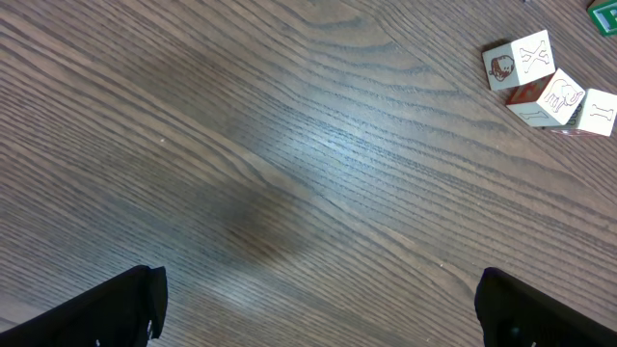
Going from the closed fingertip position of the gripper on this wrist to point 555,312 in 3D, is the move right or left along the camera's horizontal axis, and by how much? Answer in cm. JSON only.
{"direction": "right", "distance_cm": 5.3}

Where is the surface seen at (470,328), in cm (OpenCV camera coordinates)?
(14.0, 13.4, 26.9)

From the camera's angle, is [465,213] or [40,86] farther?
[465,213]

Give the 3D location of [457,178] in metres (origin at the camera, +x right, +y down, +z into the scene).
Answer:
(0.118, 0.004, 0.250)

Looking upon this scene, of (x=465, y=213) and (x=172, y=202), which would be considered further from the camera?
(x=465, y=213)

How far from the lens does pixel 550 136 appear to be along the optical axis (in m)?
0.26

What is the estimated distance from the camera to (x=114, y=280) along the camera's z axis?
7.9 centimetres

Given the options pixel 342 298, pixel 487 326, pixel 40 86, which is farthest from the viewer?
pixel 342 298

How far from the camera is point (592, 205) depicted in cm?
27.7

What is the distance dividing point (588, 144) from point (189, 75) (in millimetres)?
330

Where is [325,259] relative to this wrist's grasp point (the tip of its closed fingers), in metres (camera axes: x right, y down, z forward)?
(0.013, 0.031, 0.143)

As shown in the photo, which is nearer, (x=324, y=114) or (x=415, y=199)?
(x=324, y=114)

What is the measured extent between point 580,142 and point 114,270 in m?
0.38

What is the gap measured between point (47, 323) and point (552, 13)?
34.8cm

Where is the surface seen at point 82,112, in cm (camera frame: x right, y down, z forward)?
(-14.5, -3.9, 19.7)

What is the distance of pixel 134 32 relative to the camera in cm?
19.8

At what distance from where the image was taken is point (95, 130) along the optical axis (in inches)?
7.87

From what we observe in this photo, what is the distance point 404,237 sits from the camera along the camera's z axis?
24.8 centimetres

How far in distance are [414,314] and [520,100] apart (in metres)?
0.19

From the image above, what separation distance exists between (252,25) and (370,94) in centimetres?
9.6

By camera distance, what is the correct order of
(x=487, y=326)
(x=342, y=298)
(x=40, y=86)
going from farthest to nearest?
(x=342, y=298) → (x=40, y=86) → (x=487, y=326)

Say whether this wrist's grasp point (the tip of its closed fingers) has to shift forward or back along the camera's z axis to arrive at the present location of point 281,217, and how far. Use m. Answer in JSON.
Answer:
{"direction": "forward", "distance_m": 0.133}

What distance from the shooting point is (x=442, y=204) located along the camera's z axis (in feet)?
0.82

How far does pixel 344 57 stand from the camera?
22.4 centimetres

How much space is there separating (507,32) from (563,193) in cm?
14.6

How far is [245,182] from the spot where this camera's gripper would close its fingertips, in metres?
0.14

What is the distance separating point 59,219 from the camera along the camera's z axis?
0.661 feet
